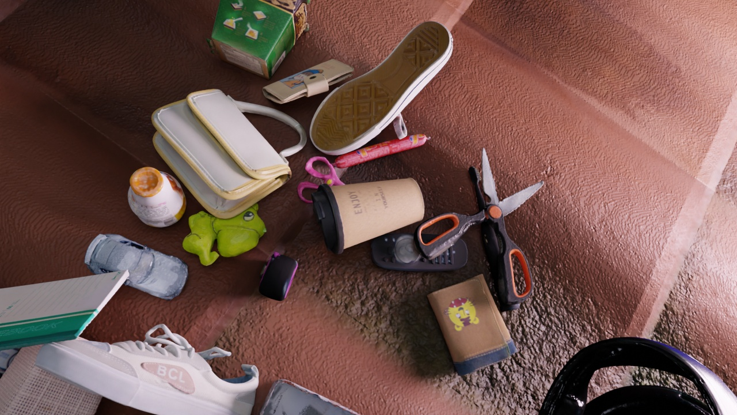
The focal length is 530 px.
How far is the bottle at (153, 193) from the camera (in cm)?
64.0
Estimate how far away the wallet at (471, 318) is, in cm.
70.9
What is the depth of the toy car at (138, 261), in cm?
65.0
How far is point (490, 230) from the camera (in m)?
0.721
